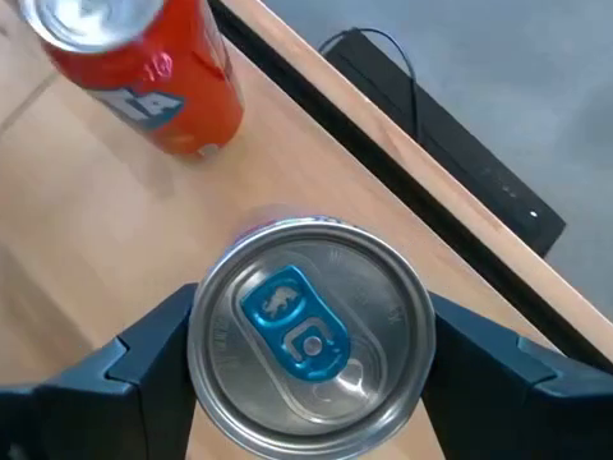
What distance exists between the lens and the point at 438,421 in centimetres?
8.8

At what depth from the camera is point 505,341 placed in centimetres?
7.6

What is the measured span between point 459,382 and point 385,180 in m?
0.200

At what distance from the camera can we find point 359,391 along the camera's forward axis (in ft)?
0.300

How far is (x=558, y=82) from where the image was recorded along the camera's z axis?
3.773 feet

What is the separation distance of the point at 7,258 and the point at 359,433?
1.049ft

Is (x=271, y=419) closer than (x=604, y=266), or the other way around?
(x=271, y=419)

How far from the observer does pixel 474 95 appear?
3.773ft

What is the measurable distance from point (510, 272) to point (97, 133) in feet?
0.914

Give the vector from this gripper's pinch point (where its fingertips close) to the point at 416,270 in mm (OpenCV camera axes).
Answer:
(62, 4, 139)

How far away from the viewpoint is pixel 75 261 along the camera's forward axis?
253 millimetres

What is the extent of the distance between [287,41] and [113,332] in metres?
0.226

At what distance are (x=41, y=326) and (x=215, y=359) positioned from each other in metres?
0.276

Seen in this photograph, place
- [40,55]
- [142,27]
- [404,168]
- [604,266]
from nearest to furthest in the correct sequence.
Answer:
[142,27] → [404,168] → [40,55] → [604,266]

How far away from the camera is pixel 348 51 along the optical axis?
2.217ft

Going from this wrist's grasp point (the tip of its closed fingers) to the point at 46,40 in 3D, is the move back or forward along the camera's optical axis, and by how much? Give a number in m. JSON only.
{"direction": "forward", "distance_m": 0.028}

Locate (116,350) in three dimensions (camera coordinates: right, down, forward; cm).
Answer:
(-3.1, 2.0, 6.6)

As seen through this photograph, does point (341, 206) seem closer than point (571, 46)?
Yes

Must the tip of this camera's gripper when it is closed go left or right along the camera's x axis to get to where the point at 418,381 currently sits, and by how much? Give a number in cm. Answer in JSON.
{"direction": "right", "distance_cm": 2.1}

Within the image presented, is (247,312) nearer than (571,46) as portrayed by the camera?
Yes

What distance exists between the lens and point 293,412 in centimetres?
8.9

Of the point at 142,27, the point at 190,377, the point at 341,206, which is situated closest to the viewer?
the point at 190,377

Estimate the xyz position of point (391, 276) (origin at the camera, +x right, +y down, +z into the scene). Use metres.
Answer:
(0.018, 0.010, 0.093)

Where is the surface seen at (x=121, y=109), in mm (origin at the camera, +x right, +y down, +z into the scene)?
(-78, -51, 169)

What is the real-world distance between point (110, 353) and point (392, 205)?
208 mm

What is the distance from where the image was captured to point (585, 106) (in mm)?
1142

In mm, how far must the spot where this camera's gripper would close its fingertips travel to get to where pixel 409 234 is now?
154
